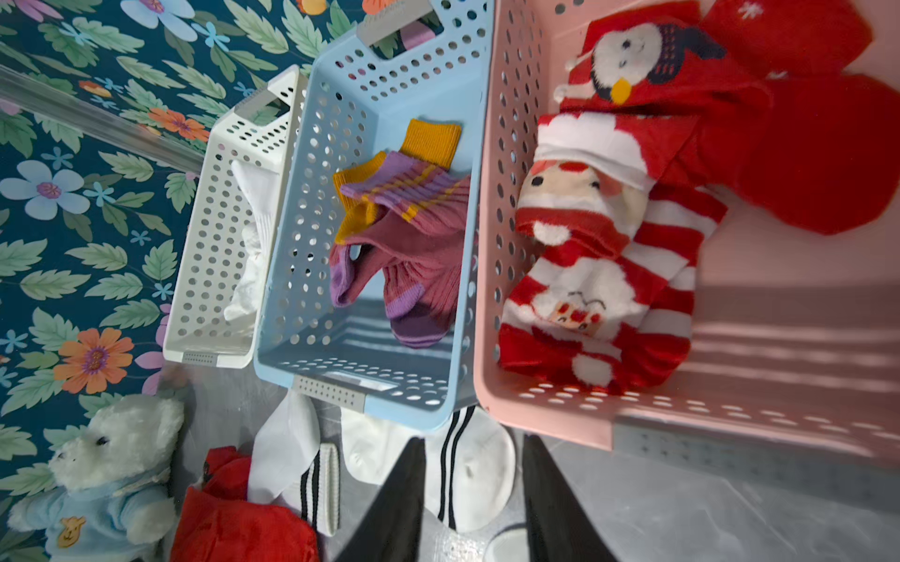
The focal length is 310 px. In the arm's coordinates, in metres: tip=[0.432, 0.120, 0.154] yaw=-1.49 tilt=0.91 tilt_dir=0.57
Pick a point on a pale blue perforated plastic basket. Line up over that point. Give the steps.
Pale blue perforated plastic basket: at (329, 352)
Going straight down, the gripper lands at: (531, 429)
Error right in the image ≈ -0.228 m
Error up in the image ≈ 0.043 m
Image right, in the arm's axes = (cos(yaw), sin(yaw)) = (cos(-1.49), sin(-1.49)) = (0.081, -0.997)
Image up, in the arm's axes = (-sin(yaw), cos(yaw)) = (0.997, 0.081)
Move = error right · image right + error up · image up = -0.228 · (0.081, -0.997) + 0.043 · (0.997, 0.081) = (0.024, 0.231) m
Target = tip + move = (0.432, 0.120) + (0.024, 0.231) = (0.456, 0.351) m
Length of the move = √(0.024² + 0.231²) = 0.232 m
Lined up before the move (within 0.02 m)? 0.232 ≥ 0.02, so no
